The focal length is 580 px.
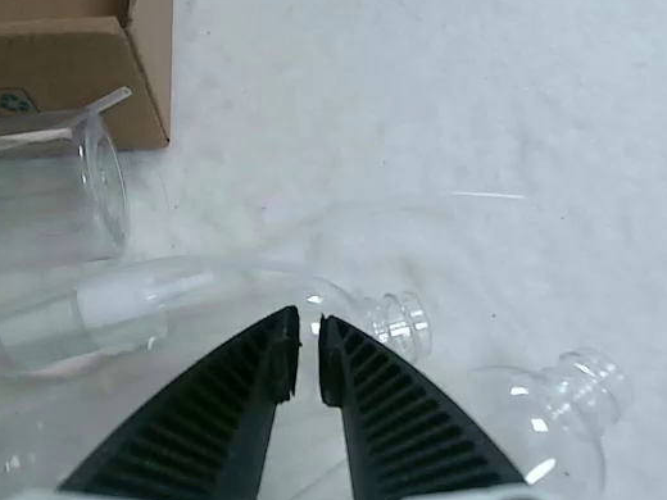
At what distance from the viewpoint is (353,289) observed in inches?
8.36

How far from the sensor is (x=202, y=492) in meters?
0.084

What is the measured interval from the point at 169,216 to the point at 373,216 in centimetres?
7.8

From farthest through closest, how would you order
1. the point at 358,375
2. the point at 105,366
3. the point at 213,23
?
1. the point at 213,23
2. the point at 105,366
3. the point at 358,375

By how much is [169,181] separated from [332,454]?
0.391ft

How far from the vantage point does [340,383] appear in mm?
123

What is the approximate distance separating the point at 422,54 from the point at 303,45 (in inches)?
2.04

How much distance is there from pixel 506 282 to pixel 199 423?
0.147m

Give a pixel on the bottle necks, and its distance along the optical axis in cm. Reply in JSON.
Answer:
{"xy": [400, 318], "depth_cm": 20.6}

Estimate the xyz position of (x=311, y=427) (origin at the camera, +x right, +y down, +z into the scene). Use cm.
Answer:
(-0.7, 5.9, 19.0)

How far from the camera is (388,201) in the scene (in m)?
0.227

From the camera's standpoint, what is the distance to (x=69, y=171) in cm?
20.3

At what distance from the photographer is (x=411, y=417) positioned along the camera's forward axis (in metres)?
0.101

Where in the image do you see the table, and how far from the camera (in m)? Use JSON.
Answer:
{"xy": [490, 81], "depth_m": 0.250}

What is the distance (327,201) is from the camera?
22.6 cm

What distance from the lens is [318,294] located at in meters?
0.208

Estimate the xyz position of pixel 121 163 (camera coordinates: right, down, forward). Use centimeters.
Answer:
(-8.2, -3.4, 22.6)

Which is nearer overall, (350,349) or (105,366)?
(350,349)

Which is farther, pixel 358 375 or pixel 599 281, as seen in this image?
pixel 599 281
